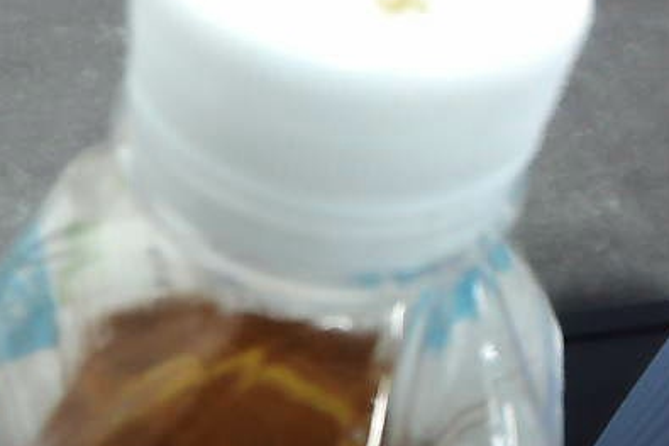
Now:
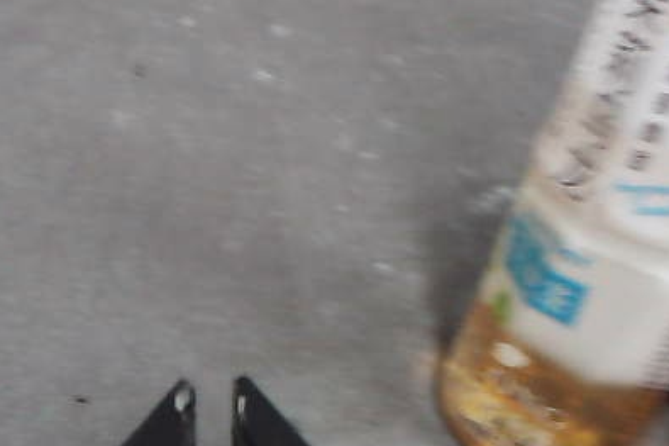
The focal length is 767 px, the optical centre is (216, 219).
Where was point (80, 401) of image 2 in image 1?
out of view
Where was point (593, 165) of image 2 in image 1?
out of view
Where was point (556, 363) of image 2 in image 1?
out of view
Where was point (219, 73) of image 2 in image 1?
out of view
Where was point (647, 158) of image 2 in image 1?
out of view
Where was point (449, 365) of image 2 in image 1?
out of view
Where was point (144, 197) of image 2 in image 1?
out of view
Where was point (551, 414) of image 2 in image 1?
out of view
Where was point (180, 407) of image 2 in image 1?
on the gripper
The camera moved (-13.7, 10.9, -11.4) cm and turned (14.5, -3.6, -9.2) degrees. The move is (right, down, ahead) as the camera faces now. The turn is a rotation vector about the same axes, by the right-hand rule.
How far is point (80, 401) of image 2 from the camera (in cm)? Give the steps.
In image 1: out of view, so can't triangulate
Estimated depth ~ 26.4 cm
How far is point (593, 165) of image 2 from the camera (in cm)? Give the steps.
In image 1: out of view, so can't triangulate
Estimated depth ~ 20.5 cm
